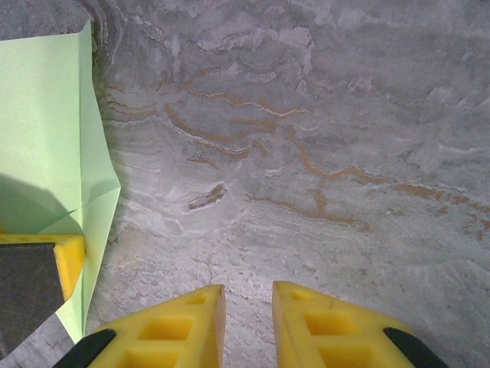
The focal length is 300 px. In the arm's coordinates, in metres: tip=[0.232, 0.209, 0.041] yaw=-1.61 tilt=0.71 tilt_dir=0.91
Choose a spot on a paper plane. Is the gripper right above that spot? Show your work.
Paper plane: pixel (46, 138)
Spot straight below the gripper: (289, 272)
Gap right in the image ≈ -0.179 m
Gap up in the image ≈ 0.064 m
Image right, in the arm's axes = (cos(yaw), sin(yaw)) = (cos(-1.61), sin(-1.61)) = (-0.039, -0.999)
Image up, in the arm's axes = (-sin(yaw), cos(yaw)) = (0.999, -0.039)
Move = gap right × image right + gap up × image up = -0.179 × (-0.039, -0.999) + 0.064 × (0.999, -0.039) = (0.071, 0.176) m
Goal = tip + move = (0.232, 0.209) + (0.071, 0.176) = (0.303, 0.385) m
Distance to move = √(0.071² + 0.176²) = 0.190 m
Lined up (within 0.02 m)? 0.190 ≥ 0.02, so no
